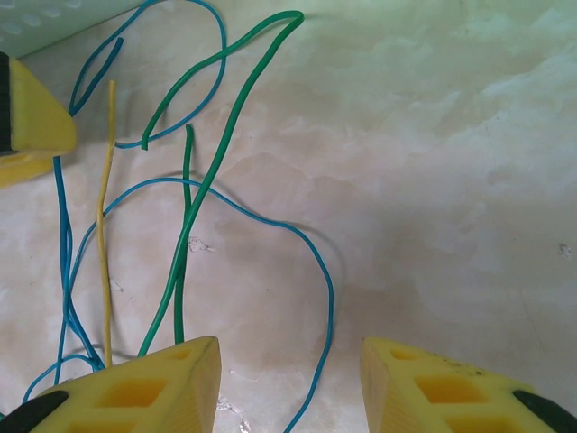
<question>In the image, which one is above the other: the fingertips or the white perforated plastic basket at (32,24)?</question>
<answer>the white perforated plastic basket at (32,24)</answer>
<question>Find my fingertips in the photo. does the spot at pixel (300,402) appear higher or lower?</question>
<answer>lower</answer>
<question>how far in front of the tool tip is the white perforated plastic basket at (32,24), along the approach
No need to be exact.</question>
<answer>about 17 cm</answer>
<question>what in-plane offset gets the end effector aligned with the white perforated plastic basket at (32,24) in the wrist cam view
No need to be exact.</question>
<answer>left 15 cm and up 9 cm</answer>
